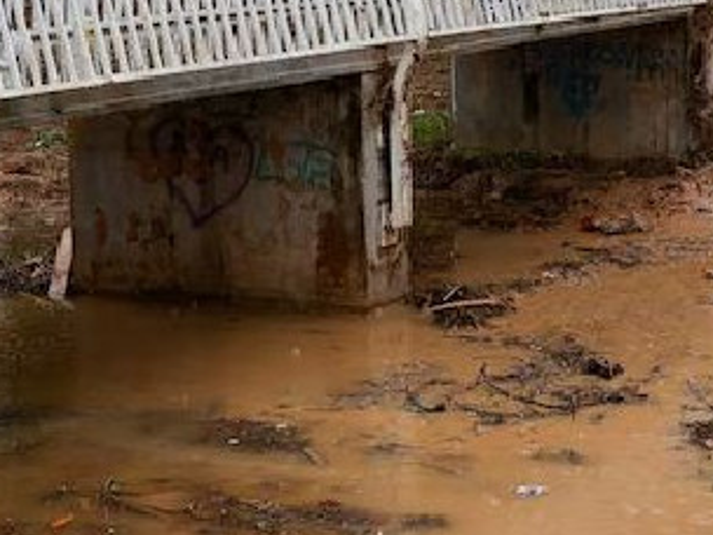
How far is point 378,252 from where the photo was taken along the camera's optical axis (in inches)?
512

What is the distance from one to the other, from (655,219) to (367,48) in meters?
4.17

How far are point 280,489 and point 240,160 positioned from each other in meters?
3.89

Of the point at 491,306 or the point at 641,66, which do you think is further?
the point at 641,66

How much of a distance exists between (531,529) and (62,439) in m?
2.77

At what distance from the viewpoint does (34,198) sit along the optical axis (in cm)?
1782

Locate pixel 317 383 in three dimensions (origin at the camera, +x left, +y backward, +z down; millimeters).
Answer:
(212, -11555, 636)

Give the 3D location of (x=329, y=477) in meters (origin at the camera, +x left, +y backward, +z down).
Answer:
(0.13, -9.82, 0.98)

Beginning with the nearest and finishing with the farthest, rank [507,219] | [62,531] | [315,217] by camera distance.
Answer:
[62,531] < [315,217] < [507,219]

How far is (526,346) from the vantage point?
1229 cm

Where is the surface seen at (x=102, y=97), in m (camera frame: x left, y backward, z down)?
(1.23, -10.10, -0.82)

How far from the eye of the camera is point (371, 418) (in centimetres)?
1085

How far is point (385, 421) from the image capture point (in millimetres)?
10792

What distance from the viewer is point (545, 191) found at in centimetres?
1686

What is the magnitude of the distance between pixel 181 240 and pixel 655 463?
4.51 metres

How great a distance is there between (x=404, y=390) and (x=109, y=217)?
3.25 meters

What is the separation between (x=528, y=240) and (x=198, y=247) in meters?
3.05

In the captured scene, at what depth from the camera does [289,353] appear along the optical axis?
12231mm

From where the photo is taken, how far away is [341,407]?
436 inches

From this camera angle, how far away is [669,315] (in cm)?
1298

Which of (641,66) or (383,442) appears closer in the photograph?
(383,442)

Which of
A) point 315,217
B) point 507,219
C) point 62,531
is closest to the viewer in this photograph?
point 62,531

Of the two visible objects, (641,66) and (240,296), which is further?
(641,66)
